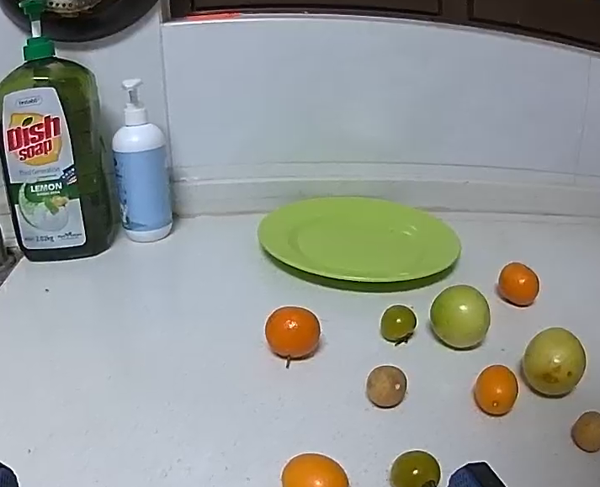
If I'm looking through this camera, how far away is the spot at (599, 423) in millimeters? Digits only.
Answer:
295
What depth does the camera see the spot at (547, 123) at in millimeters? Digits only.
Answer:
681
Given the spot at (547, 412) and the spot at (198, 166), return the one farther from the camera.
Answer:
spot at (198, 166)
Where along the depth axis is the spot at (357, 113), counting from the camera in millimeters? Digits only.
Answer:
650
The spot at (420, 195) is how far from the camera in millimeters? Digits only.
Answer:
689
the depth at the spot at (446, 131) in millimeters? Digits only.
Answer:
671
